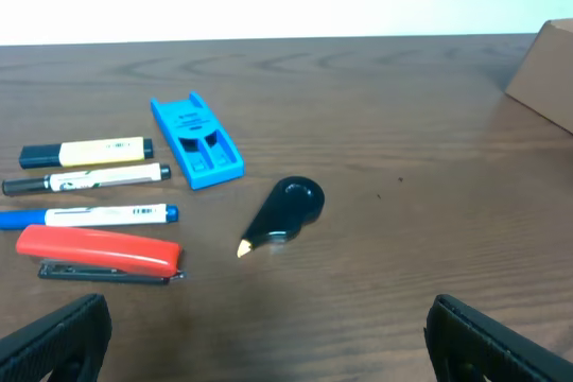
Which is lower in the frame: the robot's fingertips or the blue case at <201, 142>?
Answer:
The robot's fingertips.
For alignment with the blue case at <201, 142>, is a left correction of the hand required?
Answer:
Yes.
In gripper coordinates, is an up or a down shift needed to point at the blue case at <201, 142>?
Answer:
Down.
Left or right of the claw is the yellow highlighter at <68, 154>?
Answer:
Left.
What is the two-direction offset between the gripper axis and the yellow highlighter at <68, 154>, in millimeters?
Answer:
Left by 184 millimeters; down by 37 millimeters.
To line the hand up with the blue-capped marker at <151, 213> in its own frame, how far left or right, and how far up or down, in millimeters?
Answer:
Left by 93 millimeters; down by 66 millimeters.
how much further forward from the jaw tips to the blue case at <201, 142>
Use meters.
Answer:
0.248 meters.
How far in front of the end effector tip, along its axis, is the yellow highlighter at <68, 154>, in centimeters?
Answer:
23.0 centimeters.
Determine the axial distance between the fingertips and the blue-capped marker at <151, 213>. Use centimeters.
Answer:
17.1 centimeters.
